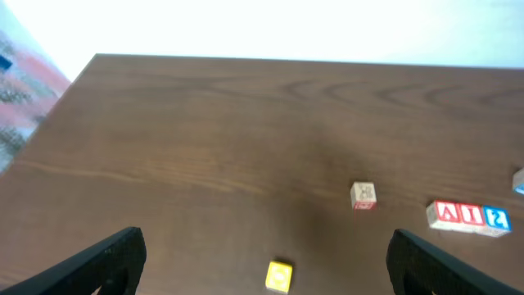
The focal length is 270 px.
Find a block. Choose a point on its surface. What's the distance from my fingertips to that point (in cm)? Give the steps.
Where the fingertips would meet: pixel (261, 241), depth ≈ 9.5 cm
Block: pixel (363, 188), depth ≈ 40.4 cm
Forward = object depth − fingertip depth = 40.4 − 9.5 = 30.9 cm
Right of the fingertips ≈ 15.1 cm
Down from the fingertips ≈ 2.9 cm
Straight-line distance = √(forward² + right² + down²) = √(30.9² + 15.1² + 2.9²) = 34.5 cm
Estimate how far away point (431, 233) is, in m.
0.389
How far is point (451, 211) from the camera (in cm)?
37.4
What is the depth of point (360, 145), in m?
0.484
